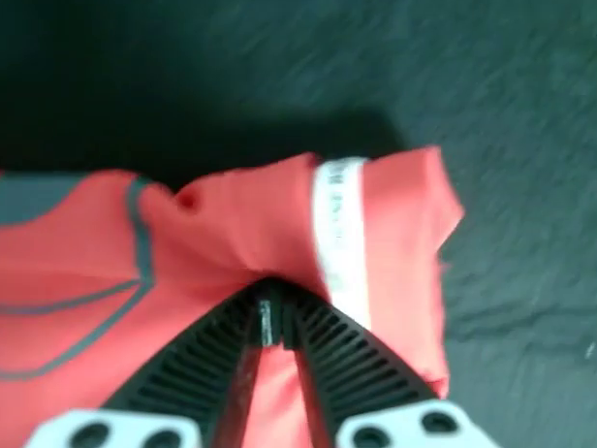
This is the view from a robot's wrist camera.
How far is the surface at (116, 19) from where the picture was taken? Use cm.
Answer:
12.9 centimeters
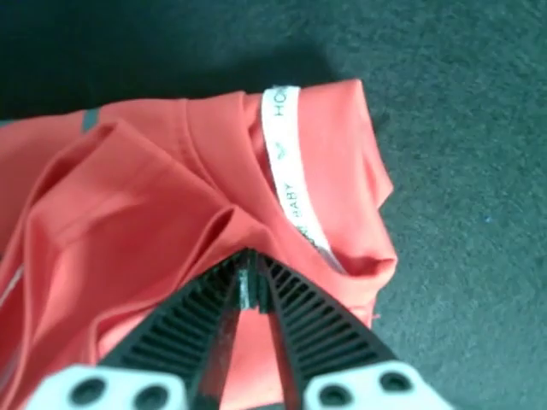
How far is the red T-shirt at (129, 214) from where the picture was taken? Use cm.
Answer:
12.5 centimeters
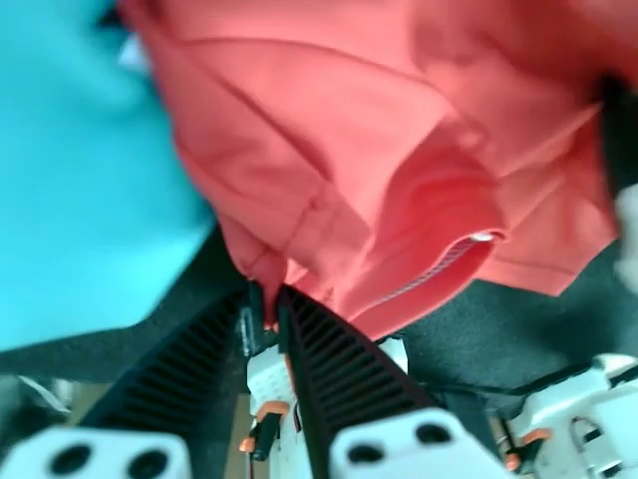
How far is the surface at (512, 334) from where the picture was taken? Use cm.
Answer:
24.8 centimeters
